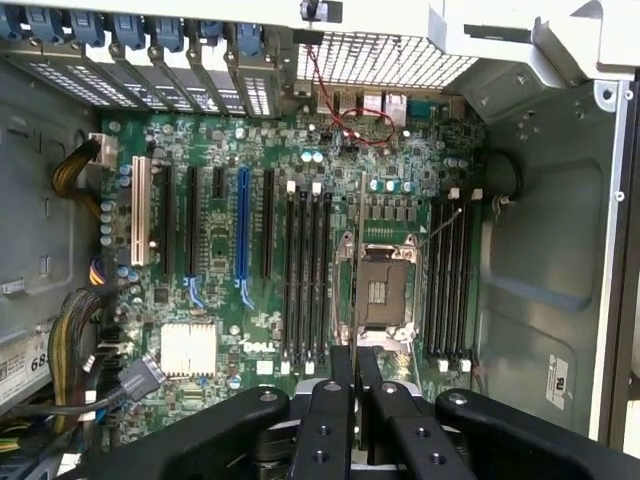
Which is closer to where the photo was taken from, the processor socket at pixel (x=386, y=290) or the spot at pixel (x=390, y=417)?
The closer one is the spot at pixel (x=390, y=417).
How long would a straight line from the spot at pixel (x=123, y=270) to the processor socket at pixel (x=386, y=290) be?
It's about 8.7 inches.
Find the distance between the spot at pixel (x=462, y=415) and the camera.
It's 3.8 inches away.
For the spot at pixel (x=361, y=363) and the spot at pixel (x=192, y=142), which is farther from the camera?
The spot at pixel (x=192, y=142) is farther.
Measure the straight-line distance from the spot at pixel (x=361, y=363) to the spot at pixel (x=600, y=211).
Roughly 6.9 inches.
